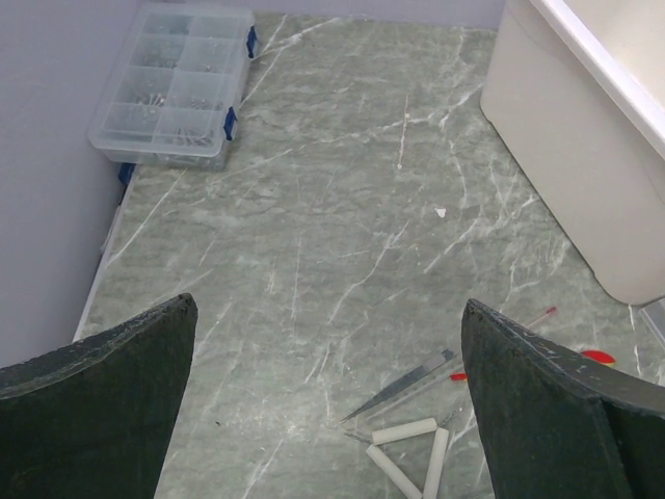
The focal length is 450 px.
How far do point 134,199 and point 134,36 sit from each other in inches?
7.55

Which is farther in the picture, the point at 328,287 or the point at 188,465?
the point at 328,287

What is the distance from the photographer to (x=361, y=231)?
449 mm

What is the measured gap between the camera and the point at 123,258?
448 mm

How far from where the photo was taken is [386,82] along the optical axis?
0.527 metres

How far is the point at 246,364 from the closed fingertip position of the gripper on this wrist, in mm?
275

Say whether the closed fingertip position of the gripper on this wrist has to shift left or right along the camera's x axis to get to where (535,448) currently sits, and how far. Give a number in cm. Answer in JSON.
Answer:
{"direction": "right", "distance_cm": 4.2}

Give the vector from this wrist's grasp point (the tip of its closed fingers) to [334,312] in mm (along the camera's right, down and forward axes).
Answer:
(3, 40, 267)

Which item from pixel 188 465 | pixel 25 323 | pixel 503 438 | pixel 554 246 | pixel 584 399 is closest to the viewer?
pixel 584 399

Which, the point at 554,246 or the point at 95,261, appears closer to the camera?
the point at 554,246

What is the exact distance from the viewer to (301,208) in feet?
1.517

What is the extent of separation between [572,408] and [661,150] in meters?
0.276

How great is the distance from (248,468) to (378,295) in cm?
18.4

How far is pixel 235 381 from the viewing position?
0.395 metres

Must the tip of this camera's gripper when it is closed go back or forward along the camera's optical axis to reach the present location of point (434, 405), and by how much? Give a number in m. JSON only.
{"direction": "forward", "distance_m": 0.229}

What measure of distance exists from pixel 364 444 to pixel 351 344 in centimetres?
8.4

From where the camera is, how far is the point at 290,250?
17.47 inches

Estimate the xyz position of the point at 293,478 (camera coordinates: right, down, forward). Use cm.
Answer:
(-3.1, 18.5, 36.1)

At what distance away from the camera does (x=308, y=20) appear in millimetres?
574

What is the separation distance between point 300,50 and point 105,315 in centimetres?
37.5

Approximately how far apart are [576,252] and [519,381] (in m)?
0.389

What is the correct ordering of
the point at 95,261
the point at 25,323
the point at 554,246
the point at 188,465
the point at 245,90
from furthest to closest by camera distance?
the point at 245,90 → the point at 95,261 → the point at 554,246 → the point at 25,323 → the point at 188,465

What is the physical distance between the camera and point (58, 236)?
425 millimetres

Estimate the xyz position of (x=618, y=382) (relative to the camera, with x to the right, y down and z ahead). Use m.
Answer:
(0.052, 0.024, 0.078)

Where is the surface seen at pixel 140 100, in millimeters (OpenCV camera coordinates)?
(-200, -156, 474)

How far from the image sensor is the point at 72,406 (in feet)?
0.271
